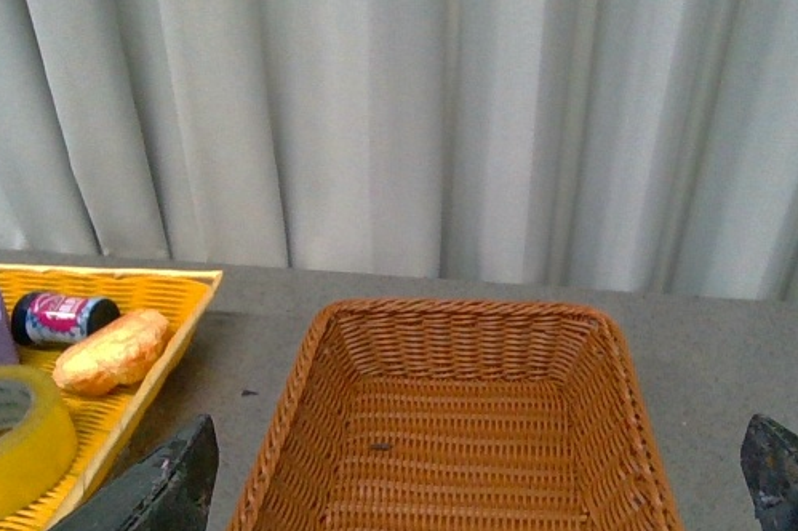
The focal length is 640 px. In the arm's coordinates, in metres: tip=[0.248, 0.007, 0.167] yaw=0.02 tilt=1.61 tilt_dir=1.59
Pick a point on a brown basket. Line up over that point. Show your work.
Brown basket: at (458, 499)
Where the gripper would land: below the image
Error right in the image ≈ 0.014 m
Error up in the image ≈ 0.232 m
Image right, in the arm's axes = (cos(yaw), sin(yaw)) = (cos(0.02), sin(0.02)) = (1.000, 0.020)
Image up, in the arm's axes = (-sin(yaw), cos(yaw)) = (-0.020, 1.000)
Move = error right × image right + error up × image up = 0.014 × (1.000, 0.020) + 0.232 × (-0.020, 1.000) = (0.009, 0.232) m
New position = tip + move = (0.248, 0.007) + (0.009, 0.232) = (0.257, 0.239) m
Distance to move = √(0.009² + 0.232²) = 0.232 m
Lined up before moving (within 0.02 m)? 0.232 ≥ 0.02, so no
